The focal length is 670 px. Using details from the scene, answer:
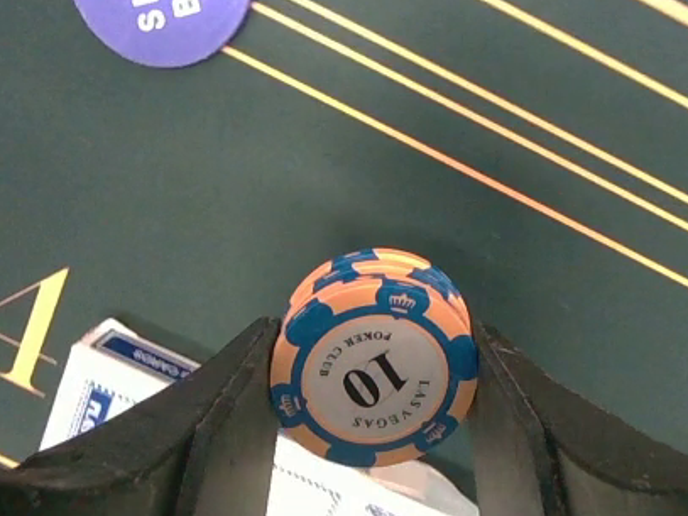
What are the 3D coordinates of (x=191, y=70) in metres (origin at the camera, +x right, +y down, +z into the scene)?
(-0.039, -0.049, 0.175)

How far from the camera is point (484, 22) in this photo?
0.160 meters

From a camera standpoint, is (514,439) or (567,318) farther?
(567,318)

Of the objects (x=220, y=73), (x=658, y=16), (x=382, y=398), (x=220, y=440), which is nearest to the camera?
(x=220, y=440)

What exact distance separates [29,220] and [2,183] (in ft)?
0.041

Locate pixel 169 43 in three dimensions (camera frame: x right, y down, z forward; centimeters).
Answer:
(-4.4, -5.5, 17.1)

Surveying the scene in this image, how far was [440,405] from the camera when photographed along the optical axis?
0.430ft

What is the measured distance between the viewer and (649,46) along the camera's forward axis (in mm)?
156

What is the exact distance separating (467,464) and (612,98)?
4.39 inches

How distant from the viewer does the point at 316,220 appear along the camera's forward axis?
0.182 metres

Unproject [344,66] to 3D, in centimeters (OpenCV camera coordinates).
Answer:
(0.0, -4.8, 16.9)

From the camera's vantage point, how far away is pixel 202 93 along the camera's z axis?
6.95 inches

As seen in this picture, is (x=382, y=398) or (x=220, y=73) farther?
(x=220, y=73)

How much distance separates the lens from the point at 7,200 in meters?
0.195

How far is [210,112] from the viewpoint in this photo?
0.178 m

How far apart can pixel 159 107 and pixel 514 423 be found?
130 millimetres

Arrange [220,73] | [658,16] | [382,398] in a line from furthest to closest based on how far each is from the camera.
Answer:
1. [220,73]
2. [658,16]
3. [382,398]

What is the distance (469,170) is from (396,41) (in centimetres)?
3.7

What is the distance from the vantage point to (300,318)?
4.91 inches

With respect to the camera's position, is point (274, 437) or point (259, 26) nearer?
point (274, 437)

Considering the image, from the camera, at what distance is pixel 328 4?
165 mm

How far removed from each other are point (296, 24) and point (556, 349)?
0.365 feet

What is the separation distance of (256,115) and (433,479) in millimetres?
114
